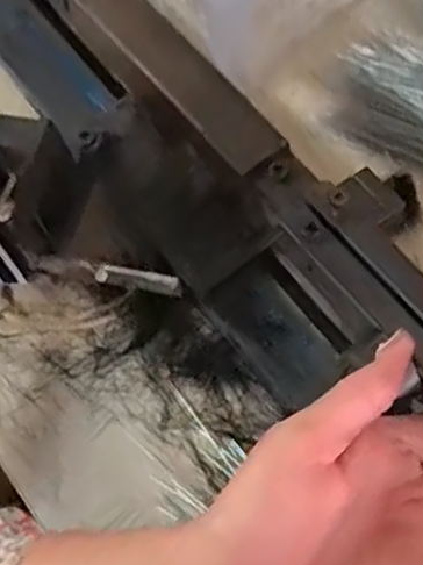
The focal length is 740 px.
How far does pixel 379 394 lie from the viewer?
0.26 m

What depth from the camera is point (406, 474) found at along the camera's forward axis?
0.28 metres

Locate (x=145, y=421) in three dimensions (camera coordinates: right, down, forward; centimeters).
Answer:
(-4.1, 8.9, 47.2)

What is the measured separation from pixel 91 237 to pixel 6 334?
3.49 inches

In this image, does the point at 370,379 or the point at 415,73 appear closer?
the point at 370,379

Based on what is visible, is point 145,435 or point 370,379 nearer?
point 370,379

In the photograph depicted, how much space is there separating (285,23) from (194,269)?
196mm

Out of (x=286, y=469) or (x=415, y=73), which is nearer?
(x=286, y=469)

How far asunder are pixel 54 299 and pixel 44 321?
0.053 feet

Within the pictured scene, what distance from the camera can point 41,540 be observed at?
1.040ft

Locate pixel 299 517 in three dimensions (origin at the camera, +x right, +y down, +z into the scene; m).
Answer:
(0.031, 0.084, 0.257)

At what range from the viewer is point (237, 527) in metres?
0.26

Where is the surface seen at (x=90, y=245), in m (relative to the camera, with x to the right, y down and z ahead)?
(-0.078, -0.023, 0.498)

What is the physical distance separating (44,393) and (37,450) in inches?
1.53

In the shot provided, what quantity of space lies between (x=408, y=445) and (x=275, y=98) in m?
0.32

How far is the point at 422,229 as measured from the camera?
0.49 m

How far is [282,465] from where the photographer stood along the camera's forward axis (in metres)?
0.26

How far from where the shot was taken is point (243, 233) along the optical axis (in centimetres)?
45.4

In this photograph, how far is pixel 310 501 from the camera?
0.26 m

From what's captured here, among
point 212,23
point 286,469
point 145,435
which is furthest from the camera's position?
point 212,23

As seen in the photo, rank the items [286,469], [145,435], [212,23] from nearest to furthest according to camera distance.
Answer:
[286,469] < [145,435] < [212,23]

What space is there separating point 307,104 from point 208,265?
0.16 m

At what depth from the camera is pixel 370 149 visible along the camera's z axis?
20.35 inches
